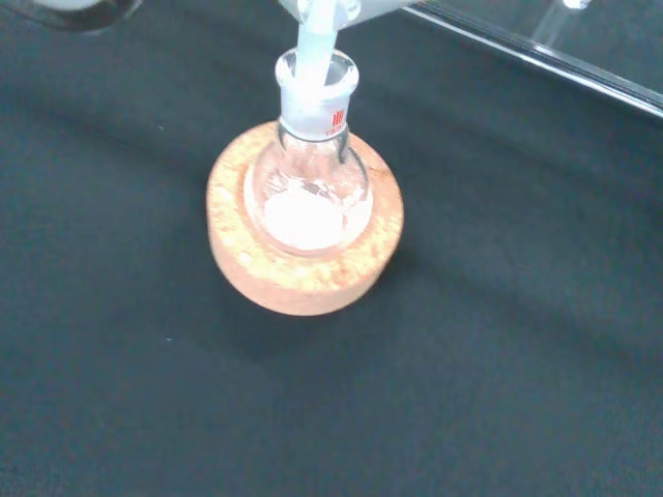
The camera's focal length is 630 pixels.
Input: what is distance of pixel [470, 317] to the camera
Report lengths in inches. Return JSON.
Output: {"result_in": 10.9}
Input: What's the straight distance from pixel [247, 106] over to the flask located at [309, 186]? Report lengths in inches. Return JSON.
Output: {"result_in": 3.6}
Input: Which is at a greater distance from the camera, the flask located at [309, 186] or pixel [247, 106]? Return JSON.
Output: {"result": "pixel [247, 106]"}
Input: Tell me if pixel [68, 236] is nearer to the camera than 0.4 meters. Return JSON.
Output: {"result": true}
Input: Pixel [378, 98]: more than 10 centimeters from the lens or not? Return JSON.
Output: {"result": true}
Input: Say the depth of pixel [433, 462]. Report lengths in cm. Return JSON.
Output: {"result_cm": 25.0}
